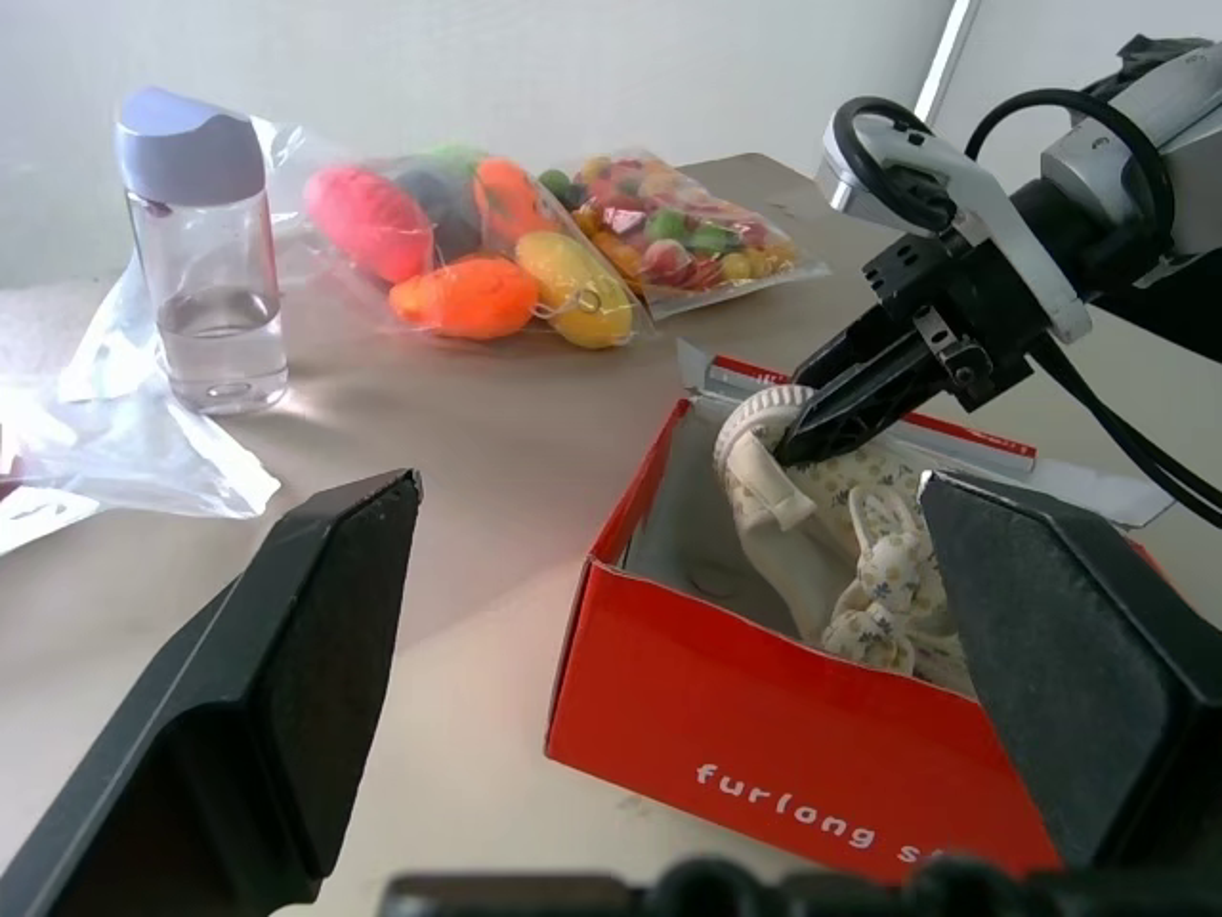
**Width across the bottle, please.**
0.052 meters

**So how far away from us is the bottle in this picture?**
0.292 meters

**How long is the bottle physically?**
0.132 meters

